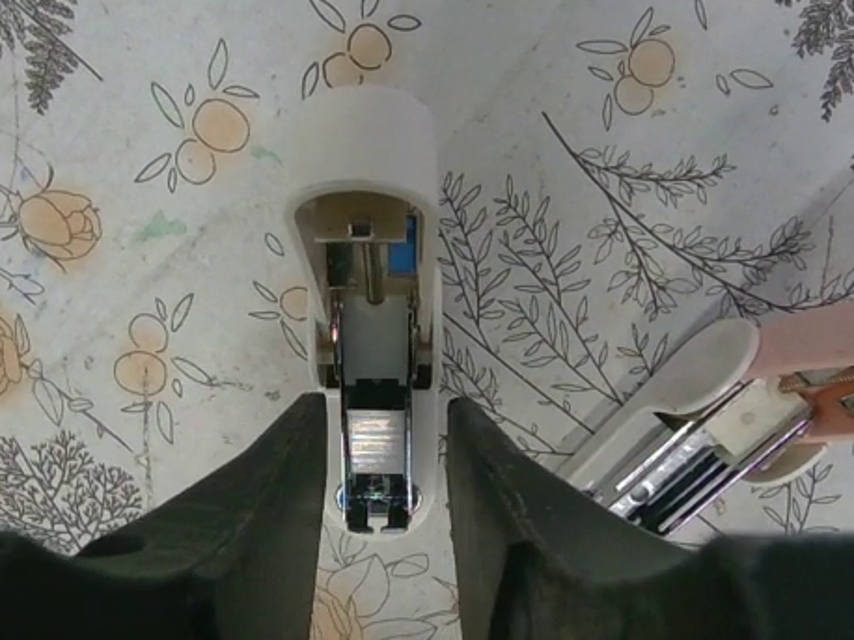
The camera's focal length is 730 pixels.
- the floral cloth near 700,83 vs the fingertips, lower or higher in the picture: Higher.
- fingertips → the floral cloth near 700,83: 98mm.
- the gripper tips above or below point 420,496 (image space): Above.
